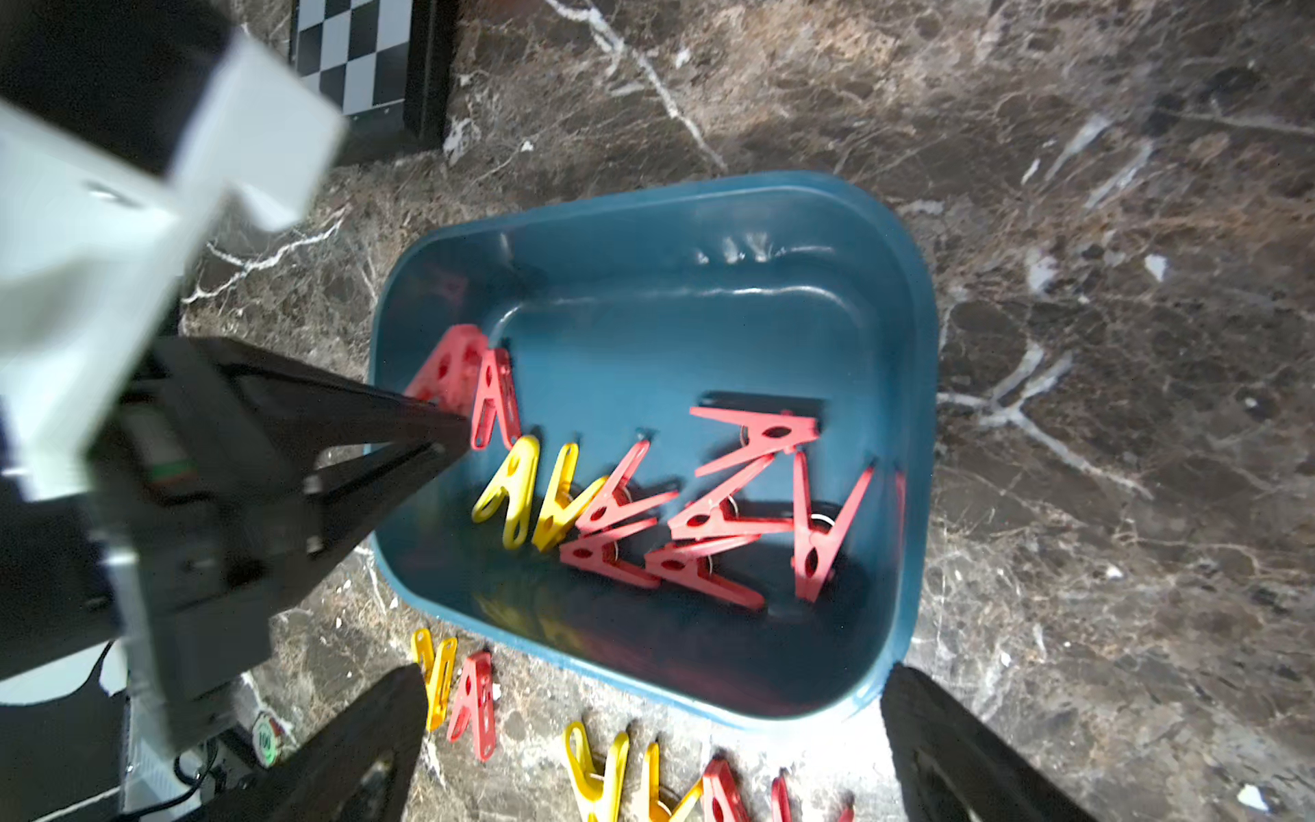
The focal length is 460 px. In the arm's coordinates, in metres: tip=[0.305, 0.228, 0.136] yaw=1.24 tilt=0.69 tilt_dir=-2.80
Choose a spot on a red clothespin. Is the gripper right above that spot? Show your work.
Red clothespin: pixel (778, 432)
Where the gripper would land: (779, 561)
Offset right in the image ≈ 0.002 m
Offset up in the image ≈ 0.053 m
Image right, in the arm's axes = (cos(yaw), sin(yaw)) = (cos(1.24), sin(1.24)) = (0.325, 0.946)
Image up, in the arm's axes = (-sin(yaw), cos(yaw)) = (-0.946, 0.325)
Move = offset right × image right + offset up × image up = 0.002 × (0.325, 0.946) + 0.053 × (-0.946, 0.325) = (-0.049, 0.019) m
Goal = tip + move = (0.305, 0.228) + (-0.049, 0.019) = (0.256, 0.247) m
Length of the move = √((-0.049)² + 0.019²) = 0.053 m
Lined up (within 0.02 m)? 0.053 ≥ 0.02, so no
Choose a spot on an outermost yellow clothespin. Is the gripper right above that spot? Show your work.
Outermost yellow clothespin: pixel (596, 789)
Where the gripper would land: (779, 561)
Offset right in the image ≈ -0.092 m
Offset up in the image ≈ -0.117 m
Image right, in the arm's axes = (cos(yaw), sin(yaw)) = (cos(1.24), sin(1.24)) = (0.325, 0.946)
Image up, in the arm's axes = (-sin(yaw), cos(yaw)) = (-0.946, 0.325)
Move = offset right × image right + offset up × image up = -0.092 × (0.325, 0.946) + (-0.117) × (-0.946, 0.325) = (0.081, -0.125) m
Goal = tip + move = (0.305, 0.228) + (0.081, -0.125) = (0.386, 0.103) m
Length of the move = √(0.081² + (-0.125)²) = 0.149 m
Lined up (within 0.02 m)? 0.149 ≥ 0.02, so no
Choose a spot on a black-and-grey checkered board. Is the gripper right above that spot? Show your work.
Black-and-grey checkered board: pixel (353, 35)
Where the gripper would land: (779, 561)
Offset right in the image ≈ -0.263 m
Offset up in the image ≈ 0.298 m
Image right, in the arm's axes = (cos(yaw), sin(yaw)) = (cos(1.24), sin(1.24)) = (0.325, 0.946)
Image up, in the arm's axes = (-sin(yaw), cos(yaw)) = (-0.946, 0.325)
Move = offset right × image right + offset up × image up = -0.263 × (0.325, 0.946) + 0.298 × (-0.946, 0.325) = (-0.367, -0.152) m
Goal = tip + move = (0.305, 0.228) + (-0.367, -0.152) = (-0.062, 0.076) m
Length of the move = √((-0.367)² + (-0.152)²) = 0.397 m
Lined up (within 0.02 m)? 0.397 ≥ 0.02, so no
